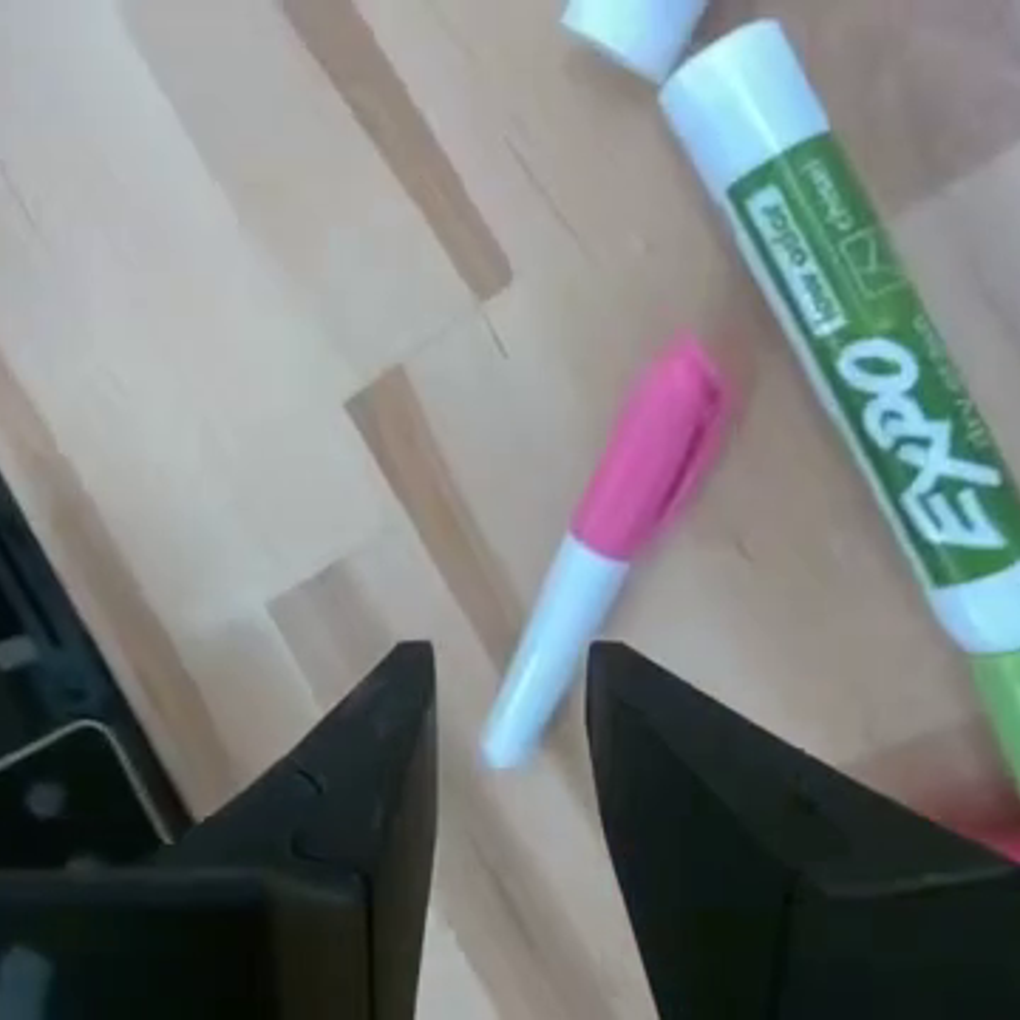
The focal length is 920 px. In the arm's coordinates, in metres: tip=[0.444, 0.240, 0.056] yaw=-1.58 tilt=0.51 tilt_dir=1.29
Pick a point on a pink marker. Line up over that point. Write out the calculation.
Pink marker: pixel (667, 434)
Where the gripper would land: (635, 563)
Error right in the picture ~ 0.005 m
Error up in the picture ~ 0.022 m
Picture right, in the arm's axes = (cos(yaw), sin(yaw)) = (cos(-1.58), sin(-1.58)) = (-0.009, -1.000)
Picture up, in the arm's axes = (-sin(yaw), cos(yaw)) = (1.000, -0.009)
Move = error right * picture right + error up * picture up = 0.005 * (-0.009, -1.000) + 0.022 * (1.000, -0.009) = (0.022, -0.005) m
Target = tip + move = (0.444, 0.240) + (0.022, -0.005) = (0.466, 0.235) m
Distance to move = sqrt(0.022**2 + (-0.005)**2) = 0.023 m
Lined up before the move (within 0.02 m)? 0.023 >= 0.02, so no
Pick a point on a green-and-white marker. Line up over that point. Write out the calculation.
Green-and-white marker: pixel (743, 109)
Where the gripper would land: (635, 563)
Error right in the picture ~ 0.014 m
Error up in the picture ~ 0.069 m
Picture right, in the arm's axes = (cos(yaw), sin(yaw)) = (cos(-1.58), sin(-1.58)) = (-0.009, -1.000)
Picture up, in the arm's axes = (-sin(yaw), cos(yaw)) = (1.000, -0.009)
Move = error right * picture right + error up * picture up = 0.014 * (-0.009, -1.000) + 0.069 * (1.000, -0.009) = (0.069, -0.015) m
Target = tip + move = (0.444, 0.240) + (0.069, -0.015) = (0.513, 0.225) m
Distance to move = sqrt(0.069**2 + (-0.015)**2) = 0.071 m
Lined up before the move (within 0.02 m)? 0.071 >= 0.02, so no
